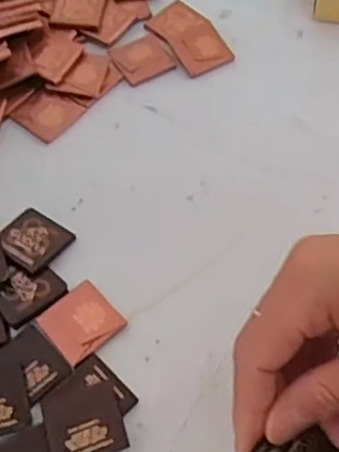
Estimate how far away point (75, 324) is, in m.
0.34
